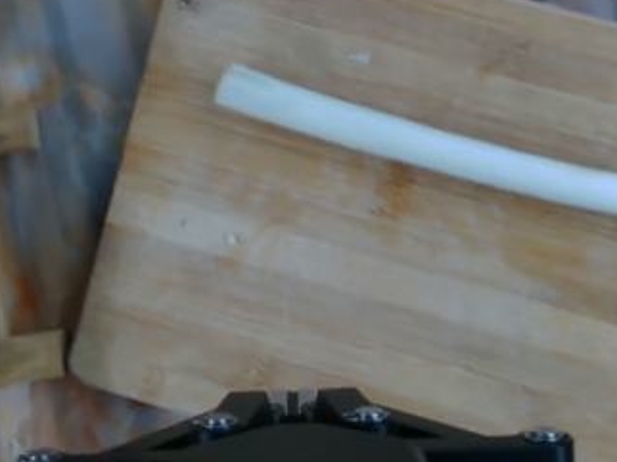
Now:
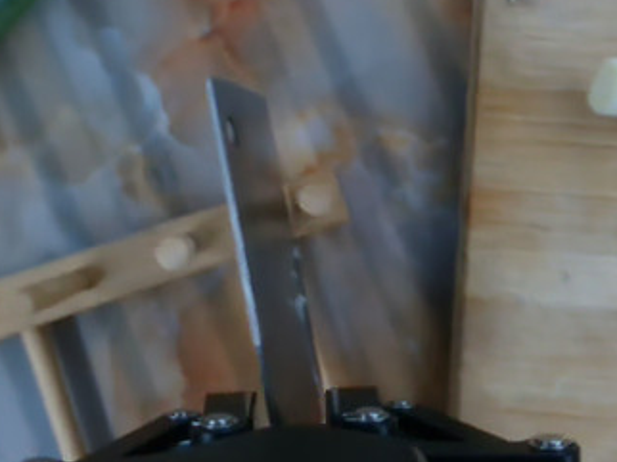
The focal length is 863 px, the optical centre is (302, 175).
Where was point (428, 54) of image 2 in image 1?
[127, 34]
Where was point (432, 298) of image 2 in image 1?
[93, 220]
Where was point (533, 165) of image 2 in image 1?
[175, 134]
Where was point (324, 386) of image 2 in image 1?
out of view
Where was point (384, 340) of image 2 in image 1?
[51, 244]
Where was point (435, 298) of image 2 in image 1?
[96, 221]
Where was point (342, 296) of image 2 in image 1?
[26, 205]
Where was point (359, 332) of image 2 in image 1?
[33, 234]
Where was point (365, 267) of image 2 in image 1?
[47, 187]
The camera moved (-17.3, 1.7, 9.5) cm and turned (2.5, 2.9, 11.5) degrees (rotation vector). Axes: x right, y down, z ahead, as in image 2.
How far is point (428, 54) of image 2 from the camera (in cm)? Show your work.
Match in image 1: (127, 34)
Lens distortion: small
Without the rotation = (127, 34) rotated by (-2.5, -2.9, -11.5) degrees = (61, 113)
Shift in x = 61 - 428 = -367 px
Pixels from centre = 61 - 302 = -241 px
Depth = (focal length × move right - pixels from centre × move ahead) / shift = (863 × (-17.3) - (-241) × 9.5) / (-367) = (-14929.9 - (-2289.5)) / (-367) = -12640.4 / (-367) = 34.4 cm
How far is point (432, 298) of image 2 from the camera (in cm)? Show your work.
Match in image 1: (93, 220)
Lens distortion: small
Without the rotation = (93, 220) rotated by (-2.5, -2.9, -11.5) degrees = (63, 304)
Shift in x = 63 - 432 = -369 px
Pixels from centre = 63 - 302 = -239 px
Depth = (focal length × move right - pixels from centre × move ahead) / shift = (863 × (-17.3) - (-239) × 9.5) / (-369) = (-14929.9 - (-2270.5)) / (-369) = -12659.4 / (-369) = 34.3 cm
